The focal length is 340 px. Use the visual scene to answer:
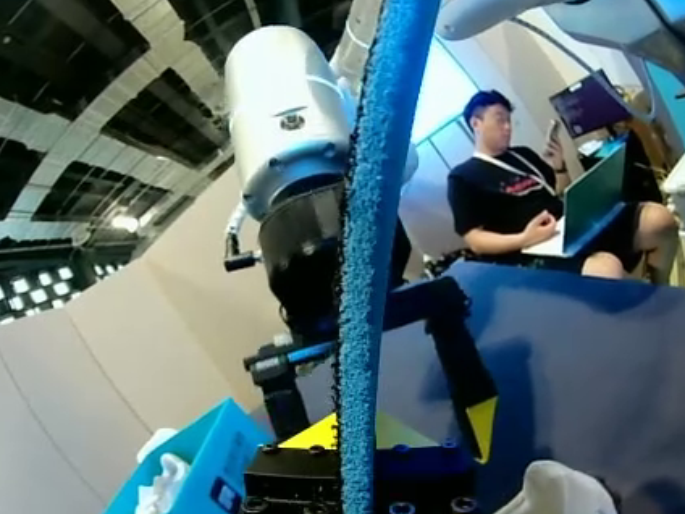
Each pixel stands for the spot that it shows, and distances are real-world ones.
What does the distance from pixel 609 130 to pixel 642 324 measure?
2.26 metres

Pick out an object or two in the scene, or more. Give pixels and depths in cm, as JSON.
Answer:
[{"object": "insole", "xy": [367, 291], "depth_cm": 5.4}]

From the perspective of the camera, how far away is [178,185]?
7367mm

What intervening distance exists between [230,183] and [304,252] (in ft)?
7.80

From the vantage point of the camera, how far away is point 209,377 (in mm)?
2416

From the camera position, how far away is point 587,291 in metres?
0.41

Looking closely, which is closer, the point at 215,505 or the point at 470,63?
the point at 215,505

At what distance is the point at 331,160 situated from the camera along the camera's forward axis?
21.3cm

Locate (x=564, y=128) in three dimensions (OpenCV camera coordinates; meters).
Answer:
(1.624, -0.992, 2.025)

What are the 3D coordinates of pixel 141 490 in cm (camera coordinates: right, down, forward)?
(-39.6, 43.4, 45.6)

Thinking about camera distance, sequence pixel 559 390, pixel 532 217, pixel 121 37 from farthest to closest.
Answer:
1. pixel 121 37
2. pixel 532 217
3. pixel 559 390

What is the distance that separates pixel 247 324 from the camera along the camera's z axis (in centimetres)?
244.6

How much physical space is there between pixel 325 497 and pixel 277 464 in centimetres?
1.5

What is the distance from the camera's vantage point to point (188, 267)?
7.971 ft

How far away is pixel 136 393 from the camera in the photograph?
2.00 meters

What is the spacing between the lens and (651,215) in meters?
0.76

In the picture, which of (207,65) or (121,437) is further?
(207,65)

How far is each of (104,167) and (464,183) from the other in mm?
6688
